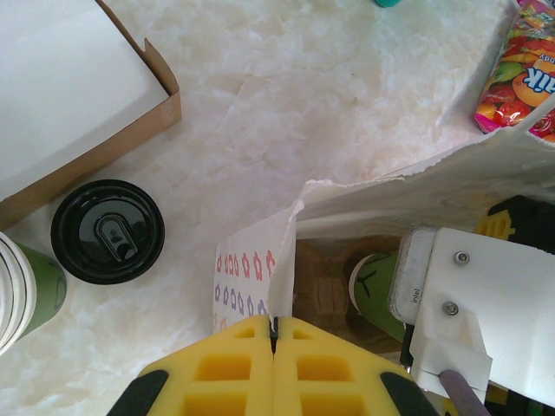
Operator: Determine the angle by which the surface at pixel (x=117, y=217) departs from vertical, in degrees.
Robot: 86
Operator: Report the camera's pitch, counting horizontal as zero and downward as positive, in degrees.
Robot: 73
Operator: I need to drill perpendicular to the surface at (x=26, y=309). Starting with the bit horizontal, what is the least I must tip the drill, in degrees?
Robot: 1
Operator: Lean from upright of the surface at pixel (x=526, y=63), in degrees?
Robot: 55
